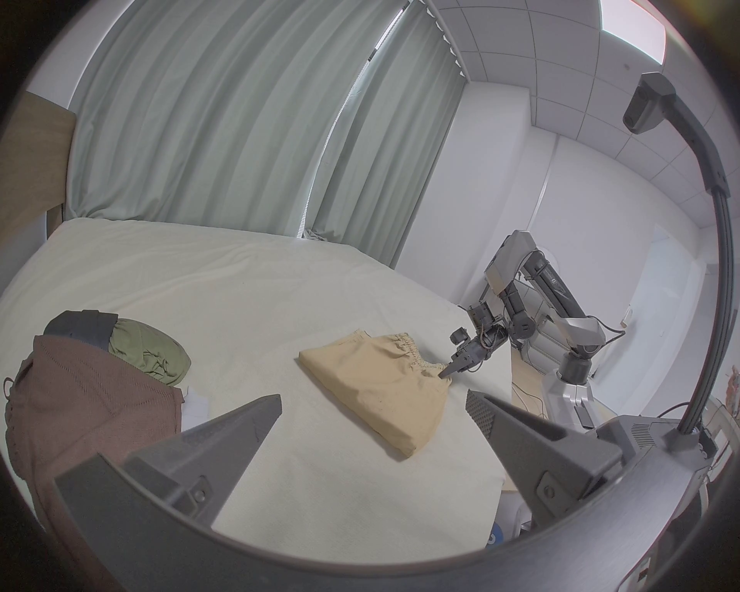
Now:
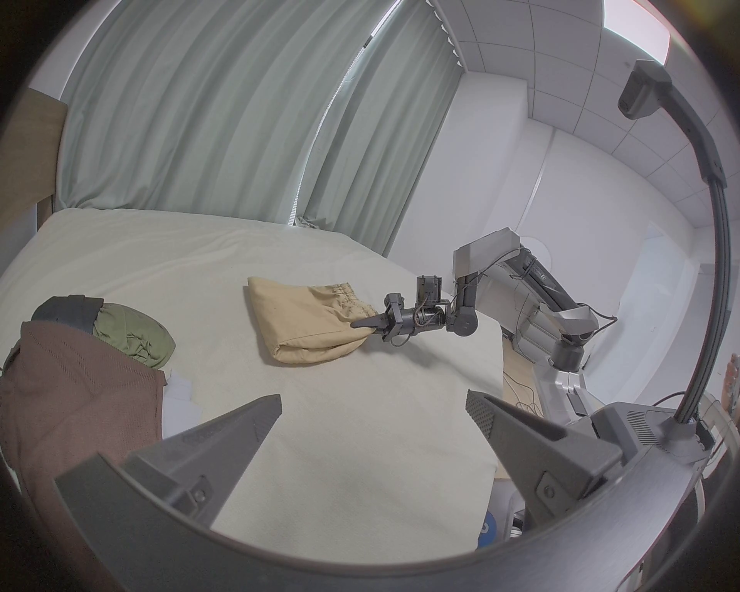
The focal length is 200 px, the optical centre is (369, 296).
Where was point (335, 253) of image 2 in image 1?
[344, 266]
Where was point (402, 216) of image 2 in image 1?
[409, 227]
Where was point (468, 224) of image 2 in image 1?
[475, 234]
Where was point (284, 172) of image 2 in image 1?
[293, 186]
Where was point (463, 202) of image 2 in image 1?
[469, 212]
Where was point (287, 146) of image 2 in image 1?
[296, 160]
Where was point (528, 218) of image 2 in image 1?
[535, 226]
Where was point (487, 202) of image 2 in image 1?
[494, 212]
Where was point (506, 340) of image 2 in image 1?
[515, 350]
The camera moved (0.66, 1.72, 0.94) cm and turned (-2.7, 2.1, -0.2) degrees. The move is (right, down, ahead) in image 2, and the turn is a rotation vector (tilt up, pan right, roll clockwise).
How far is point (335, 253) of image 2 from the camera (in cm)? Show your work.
Match in image 1: (344, 266)
Lens distortion: small
With the camera's turn undone = (344, 266) rotated by (2.7, -2.1, 0.2) degrees = (336, 256)
Shift in y = 256 − 253 = 3 px, too small to triangulate
Depth by eye ≈ 103.9 cm
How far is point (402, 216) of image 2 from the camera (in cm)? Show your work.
Match in image 1: (409, 227)
Lens distortion: small
With the camera's turn undone = (409, 227) rotated by (2.7, -2.1, 0.2) degrees = (402, 217)
Shift in y = 217 − 216 = 1 px, too small to triangulate
Depth by eye ≈ 226.0 cm
